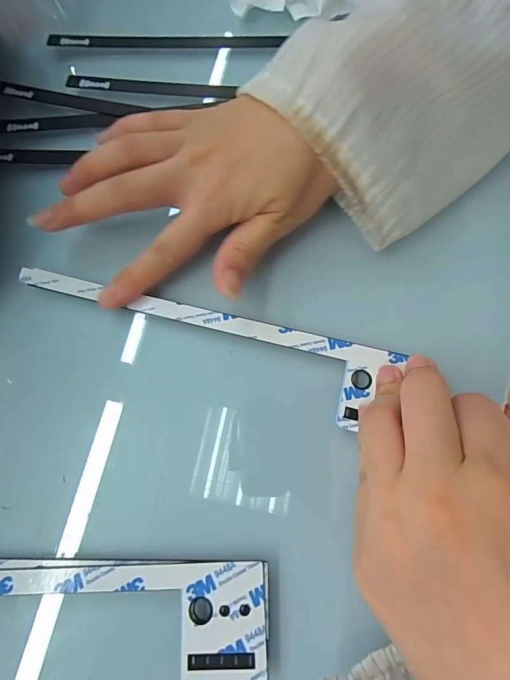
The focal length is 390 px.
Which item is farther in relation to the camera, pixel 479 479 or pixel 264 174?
pixel 264 174

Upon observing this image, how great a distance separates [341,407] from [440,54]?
172mm

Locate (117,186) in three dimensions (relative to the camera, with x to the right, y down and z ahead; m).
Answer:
(-0.073, -0.081, 0.206)

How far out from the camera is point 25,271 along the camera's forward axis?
0.22 meters

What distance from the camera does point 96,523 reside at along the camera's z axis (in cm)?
18.8

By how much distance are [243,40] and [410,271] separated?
209 millimetres

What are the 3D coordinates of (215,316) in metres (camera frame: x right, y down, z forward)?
(-0.022, -0.013, 0.214)

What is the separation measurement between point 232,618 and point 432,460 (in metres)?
0.11

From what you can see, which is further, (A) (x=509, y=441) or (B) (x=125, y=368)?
(B) (x=125, y=368)

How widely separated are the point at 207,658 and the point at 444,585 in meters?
0.11

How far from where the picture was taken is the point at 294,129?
0.606 feet

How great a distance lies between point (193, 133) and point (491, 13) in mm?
153

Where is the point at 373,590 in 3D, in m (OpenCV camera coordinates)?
(0.040, 0.085, 0.131)

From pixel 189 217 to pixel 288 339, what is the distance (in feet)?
0.27

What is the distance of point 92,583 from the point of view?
6.82 inches

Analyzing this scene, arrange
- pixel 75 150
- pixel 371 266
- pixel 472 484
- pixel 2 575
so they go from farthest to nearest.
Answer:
pixel 75 150 > pixel 371 266 > pixel 2 575 > pixel 472 484

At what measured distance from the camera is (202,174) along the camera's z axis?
204 millimetres

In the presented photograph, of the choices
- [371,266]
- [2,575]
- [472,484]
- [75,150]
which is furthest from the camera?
[75,150]

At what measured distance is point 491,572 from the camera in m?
0.11

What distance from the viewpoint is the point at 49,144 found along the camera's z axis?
0.26 m

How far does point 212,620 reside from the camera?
167 mm

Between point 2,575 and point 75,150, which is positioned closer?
point 2,575

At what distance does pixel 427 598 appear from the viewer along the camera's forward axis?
119 millimetres
